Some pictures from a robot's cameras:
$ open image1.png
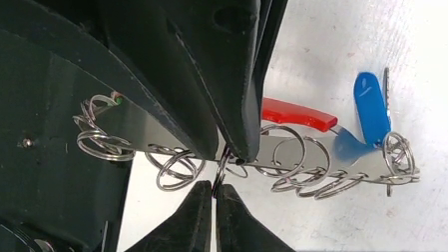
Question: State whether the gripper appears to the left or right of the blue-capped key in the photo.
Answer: Left.

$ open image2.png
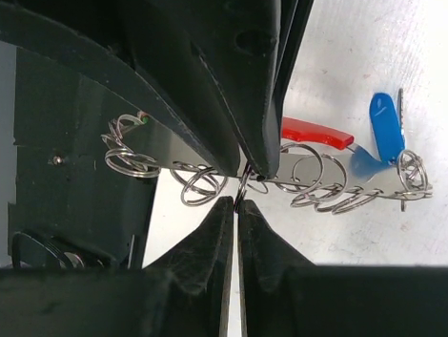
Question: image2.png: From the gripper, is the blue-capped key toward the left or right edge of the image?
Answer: Right.

